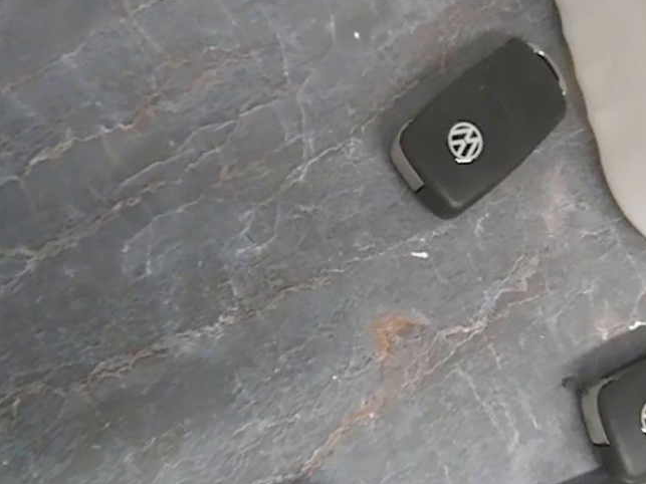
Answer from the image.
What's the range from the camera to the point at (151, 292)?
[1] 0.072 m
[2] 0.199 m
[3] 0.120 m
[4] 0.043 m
[2]
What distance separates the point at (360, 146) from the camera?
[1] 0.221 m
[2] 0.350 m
[1]
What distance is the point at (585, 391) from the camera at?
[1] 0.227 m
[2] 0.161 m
[1]
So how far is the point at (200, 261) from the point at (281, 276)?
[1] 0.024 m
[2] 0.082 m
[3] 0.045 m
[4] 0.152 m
[1]
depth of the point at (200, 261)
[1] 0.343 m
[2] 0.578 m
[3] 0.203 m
[3]
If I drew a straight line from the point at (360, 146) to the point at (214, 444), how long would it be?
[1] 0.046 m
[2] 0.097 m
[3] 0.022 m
[2]
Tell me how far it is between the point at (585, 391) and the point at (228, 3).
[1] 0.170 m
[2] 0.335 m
[1]
